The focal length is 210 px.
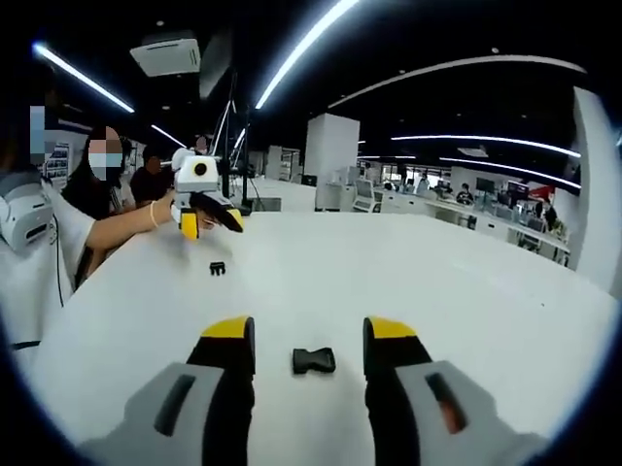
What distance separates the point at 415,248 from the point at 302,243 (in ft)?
0.804

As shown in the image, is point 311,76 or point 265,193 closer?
point 265,193

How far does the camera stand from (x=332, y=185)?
441.9 centimetres

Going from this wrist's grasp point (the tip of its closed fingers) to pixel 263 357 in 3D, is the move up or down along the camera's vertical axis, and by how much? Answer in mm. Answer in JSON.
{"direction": "down", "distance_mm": 35}

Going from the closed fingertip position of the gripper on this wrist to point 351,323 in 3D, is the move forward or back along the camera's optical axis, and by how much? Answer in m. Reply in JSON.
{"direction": "forward", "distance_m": 0.043}

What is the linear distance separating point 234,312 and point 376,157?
594.2 cm

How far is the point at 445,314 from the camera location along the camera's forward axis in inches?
7.01

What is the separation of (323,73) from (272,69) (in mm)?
886

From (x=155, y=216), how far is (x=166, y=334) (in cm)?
30.6

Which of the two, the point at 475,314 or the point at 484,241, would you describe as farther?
the point at 484,241

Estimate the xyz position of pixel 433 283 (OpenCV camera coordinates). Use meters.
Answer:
(0.176, 0.074, 0.247)

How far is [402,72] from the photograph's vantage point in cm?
218.5

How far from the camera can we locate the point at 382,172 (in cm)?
528.2

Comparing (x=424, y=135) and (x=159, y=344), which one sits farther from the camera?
(x=424, y=135)

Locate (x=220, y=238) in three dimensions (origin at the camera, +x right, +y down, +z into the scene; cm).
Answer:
(-17.1, 1.2, 36.2)

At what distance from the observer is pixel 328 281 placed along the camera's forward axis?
248mm

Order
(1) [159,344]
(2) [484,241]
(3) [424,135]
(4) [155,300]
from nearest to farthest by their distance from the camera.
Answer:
(1) [159,344] → (4) [155,300] → (2) [484,241] → (3) [424,135]

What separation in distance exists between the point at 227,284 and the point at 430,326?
0.720 feet

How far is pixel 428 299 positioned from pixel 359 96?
4507mm

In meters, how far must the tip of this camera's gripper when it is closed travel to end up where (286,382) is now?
0.055

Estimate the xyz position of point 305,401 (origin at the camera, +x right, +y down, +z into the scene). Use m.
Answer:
(-0.003, 0.103, 0.093)

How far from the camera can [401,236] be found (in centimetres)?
49.6

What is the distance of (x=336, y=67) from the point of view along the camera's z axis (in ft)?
8.275

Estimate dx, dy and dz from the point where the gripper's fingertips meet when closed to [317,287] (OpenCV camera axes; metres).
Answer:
(-0.004, 0.009, 0.103)

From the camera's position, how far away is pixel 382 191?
3089 mm

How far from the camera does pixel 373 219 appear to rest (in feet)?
2.245

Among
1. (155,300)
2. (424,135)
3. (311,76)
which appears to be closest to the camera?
(155,300)
